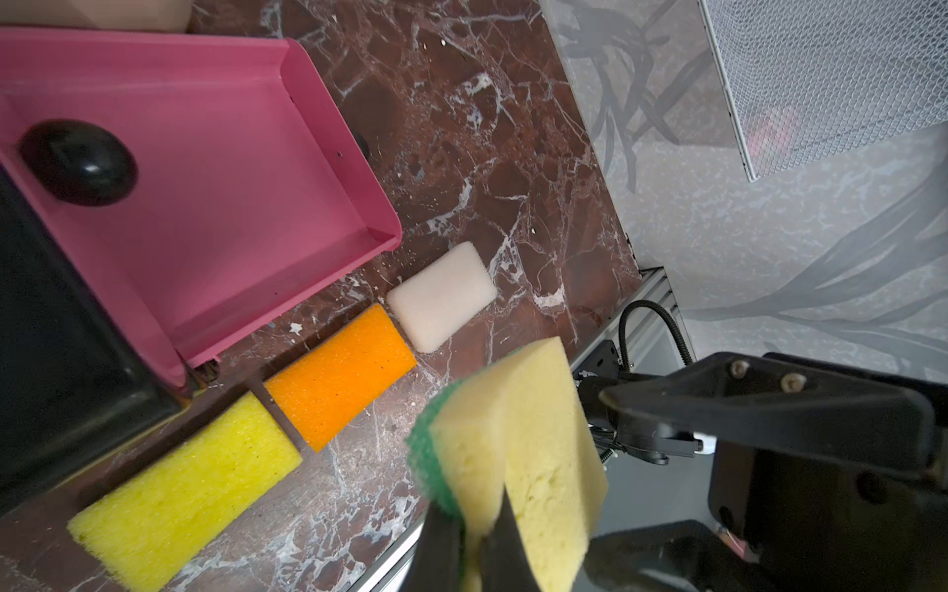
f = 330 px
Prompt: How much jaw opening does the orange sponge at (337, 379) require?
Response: 6.7 centimeters

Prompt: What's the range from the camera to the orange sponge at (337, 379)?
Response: 29.6 centimeters

